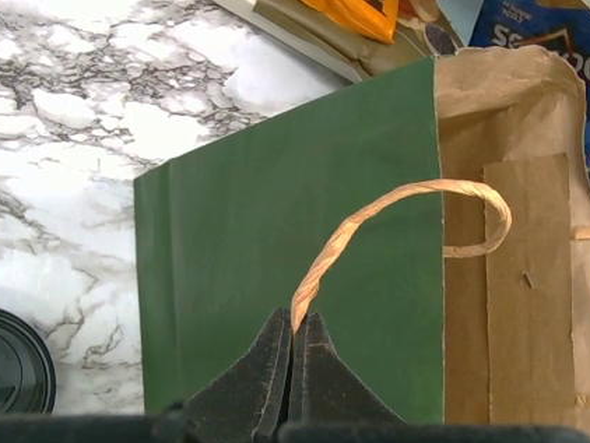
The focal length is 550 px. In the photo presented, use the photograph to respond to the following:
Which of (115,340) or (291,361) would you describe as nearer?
(291,361)

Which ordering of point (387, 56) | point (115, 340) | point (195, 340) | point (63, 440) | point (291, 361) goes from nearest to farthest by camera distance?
point (63, 440)
point (291, 361)
point (195, 340)
point (115, 340)
point (387, 56)

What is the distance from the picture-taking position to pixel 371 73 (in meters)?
0.473

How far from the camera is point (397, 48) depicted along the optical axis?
1.564ft

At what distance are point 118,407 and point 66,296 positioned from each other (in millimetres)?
83

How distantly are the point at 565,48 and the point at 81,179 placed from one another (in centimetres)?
51.2

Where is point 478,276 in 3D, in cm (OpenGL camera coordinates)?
(9.6, -2.8, -27.9)

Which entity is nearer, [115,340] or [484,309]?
[484,309]

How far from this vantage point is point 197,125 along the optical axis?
1.422 feet

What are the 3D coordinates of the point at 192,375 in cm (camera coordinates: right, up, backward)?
(-5.8, -8.7, -30.6)

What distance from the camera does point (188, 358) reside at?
310 mm

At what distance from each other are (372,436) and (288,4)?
45.4 cm

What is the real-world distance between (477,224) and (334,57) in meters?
0.244

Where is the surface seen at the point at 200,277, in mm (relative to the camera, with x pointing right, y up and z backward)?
(-51, -30, -297)

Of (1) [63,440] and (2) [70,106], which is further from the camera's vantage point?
(2) [70,106]

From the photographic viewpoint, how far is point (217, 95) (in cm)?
44.6

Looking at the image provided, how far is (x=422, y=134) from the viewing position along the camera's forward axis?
0.599ft

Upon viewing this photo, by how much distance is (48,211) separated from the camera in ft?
1.204

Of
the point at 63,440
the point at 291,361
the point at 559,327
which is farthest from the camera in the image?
the point at 559,327

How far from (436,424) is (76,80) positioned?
1.100ft

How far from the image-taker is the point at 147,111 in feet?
1.356

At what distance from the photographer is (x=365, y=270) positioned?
0.654 ft

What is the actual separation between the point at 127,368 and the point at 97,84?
200mm
